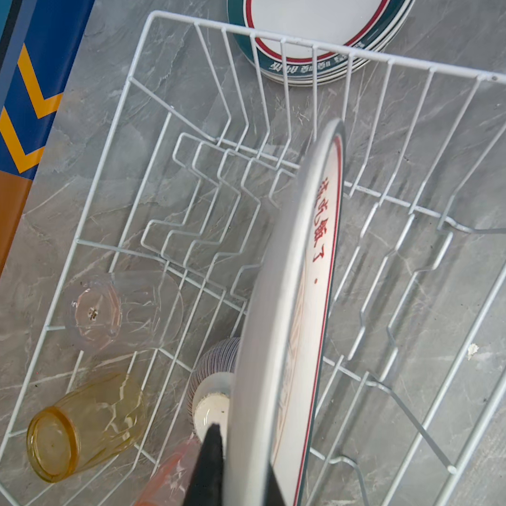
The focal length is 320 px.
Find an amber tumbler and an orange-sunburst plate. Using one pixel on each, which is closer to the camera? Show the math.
Amber tumbler: at (84, 426), depth ~ 29.7 cm
Orange-sunburst plate: at (281, 327), depth ~ 7.7 cm
Compare the depths: 7.7 < 29.7
Closer to the camera: orange-sunburst plate
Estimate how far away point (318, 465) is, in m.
0.314
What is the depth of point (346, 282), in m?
0.313
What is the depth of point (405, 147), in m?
0.296
